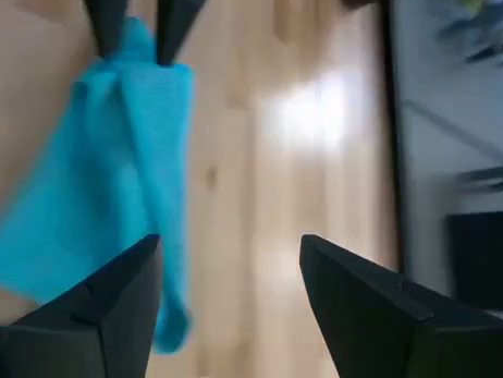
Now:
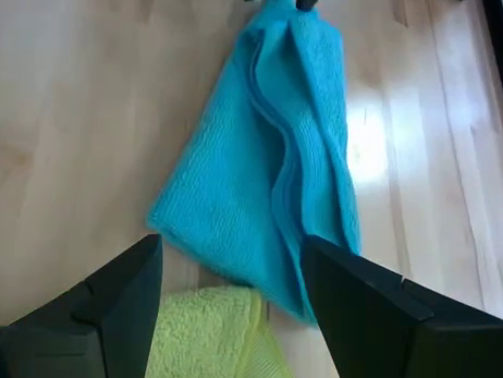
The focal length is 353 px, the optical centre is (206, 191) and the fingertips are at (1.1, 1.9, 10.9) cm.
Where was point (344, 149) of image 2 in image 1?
[177, 198]
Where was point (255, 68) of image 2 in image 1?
[83, 119]
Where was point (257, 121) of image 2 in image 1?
[90, 168]
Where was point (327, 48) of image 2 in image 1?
[165, 94]
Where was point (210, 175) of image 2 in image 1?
[39, 223]
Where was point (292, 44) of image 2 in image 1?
[120, 95]
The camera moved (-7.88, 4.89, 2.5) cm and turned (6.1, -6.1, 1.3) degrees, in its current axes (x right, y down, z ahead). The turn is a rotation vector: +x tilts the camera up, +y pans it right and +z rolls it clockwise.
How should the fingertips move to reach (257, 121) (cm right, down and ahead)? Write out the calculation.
Same point in image 1: (90, 168)
Lens distortion: small
With the camera's turn undone = (90, 168) rotated by (-6.1, 6.1, -1.3) degrees = (130, 208)
Shift in x = 130 - 257 = -127 px
Pixels from centre = 130 - 206 = -76 px
Depth = (focal length * move right - pixels from centre * move ahead) / shift = (353 * (-7.88) - (-76) * 2.5) / (-127) = (-2781.64 - (-190)) / (-127) = -2591.64 / (-127) = 20.4 cm
Right of the camera = (x - centre x) * depth / focal length = (257 - 206) * 20.4 / 353 = 2.9 cm
Down from the camera = (y - centre y) * depth / focal length = (121 - 191) * 20.4 / 353 = -4.0 cm
Offset = (right, down, depth) - fingertips = (2.9, -4.0, 20.4) - (1.1, 1.9, 10.9) = (1.8, -5.9, 9.5) cm
If I closed now, would that point be between the fingertips? no
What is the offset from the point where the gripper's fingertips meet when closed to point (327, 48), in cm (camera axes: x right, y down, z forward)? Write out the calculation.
Same point in image 1: (165, 94)
Lens distortion: small
With the camera's turn undone = (165, 94) rotated by (-6.1, 6.1, -1.3) degrees = (202, 134)
Shift in x = 202 - 327 = -125 px
Pixels from centre = 202 - 206 = -4 px
Depth = (focal length * move right - pixels from centre * move ahead) / shift = (353 * (-7.88) - (-4) * 2.5) / (-125) = (-2781.64 - (-10)) / (-125) = -2771.64 / (-125) = 22.2 cm
Right of the camera = (x - centre x) * depth / focal length = (327 - 206) * 22.2 / 353 = 7.6 cm
Down from the camera = (y - centre y) * depth / focal length = (48 - 191) * 22.2 / 353 = -9.0 cm
Offset = (right, down, depth) - fingertips = (7.6, -9.0, 22.2) - (1.1, 1.9, 10.9) = (6.5, -10.9, 11.3) cm
If I closed now, would that point be between the fingertips? no
